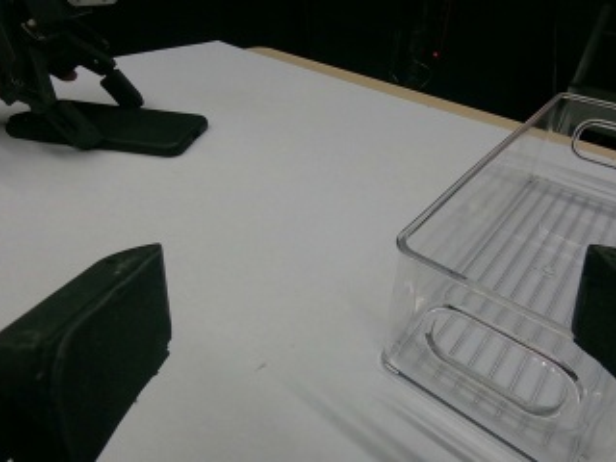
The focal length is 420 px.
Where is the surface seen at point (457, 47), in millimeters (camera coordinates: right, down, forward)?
(683, -840, 1864)

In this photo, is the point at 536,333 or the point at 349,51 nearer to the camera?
the point at 536,333

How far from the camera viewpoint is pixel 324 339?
21.2 centimetres

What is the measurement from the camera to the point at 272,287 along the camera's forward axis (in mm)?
241

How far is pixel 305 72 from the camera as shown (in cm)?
56.9

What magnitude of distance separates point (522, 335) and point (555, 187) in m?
0.249

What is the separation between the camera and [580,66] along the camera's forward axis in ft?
4.482

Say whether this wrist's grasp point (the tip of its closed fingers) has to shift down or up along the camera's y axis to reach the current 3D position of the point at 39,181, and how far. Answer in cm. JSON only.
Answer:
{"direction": "up", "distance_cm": 4.6}

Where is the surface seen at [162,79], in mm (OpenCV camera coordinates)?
(-176, -184, 519)

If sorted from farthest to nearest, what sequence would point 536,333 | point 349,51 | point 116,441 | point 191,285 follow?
point 349,51 → point 191,285 → point 116,441 → point 536,333

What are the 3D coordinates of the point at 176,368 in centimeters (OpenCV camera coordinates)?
(-6.1, 6.4, 19.8)

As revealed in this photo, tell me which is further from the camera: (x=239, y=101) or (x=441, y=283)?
(x=239, y=101)

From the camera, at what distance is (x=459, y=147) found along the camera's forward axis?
399mm

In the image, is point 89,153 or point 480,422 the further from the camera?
point 89,153

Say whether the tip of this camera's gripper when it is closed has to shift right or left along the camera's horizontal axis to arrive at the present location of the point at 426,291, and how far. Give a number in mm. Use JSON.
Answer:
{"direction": "right", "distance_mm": 30}

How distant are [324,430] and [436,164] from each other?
0.264m

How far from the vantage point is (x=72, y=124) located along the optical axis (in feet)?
1.149

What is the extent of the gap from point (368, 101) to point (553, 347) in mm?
410

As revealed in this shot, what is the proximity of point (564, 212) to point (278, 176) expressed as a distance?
22.4 cm

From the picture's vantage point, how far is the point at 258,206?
1.007 feet

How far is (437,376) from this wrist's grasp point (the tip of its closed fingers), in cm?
10.0

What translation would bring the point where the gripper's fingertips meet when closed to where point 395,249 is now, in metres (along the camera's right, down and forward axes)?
(0.042, 0.004, 0.158)

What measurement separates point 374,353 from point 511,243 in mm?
134

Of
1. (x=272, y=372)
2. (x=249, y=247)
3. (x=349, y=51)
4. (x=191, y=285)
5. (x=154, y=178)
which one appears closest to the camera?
(x=272, y=372)

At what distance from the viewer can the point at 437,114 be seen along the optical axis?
465mm

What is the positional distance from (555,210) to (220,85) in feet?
1.288

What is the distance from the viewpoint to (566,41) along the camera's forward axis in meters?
1.519
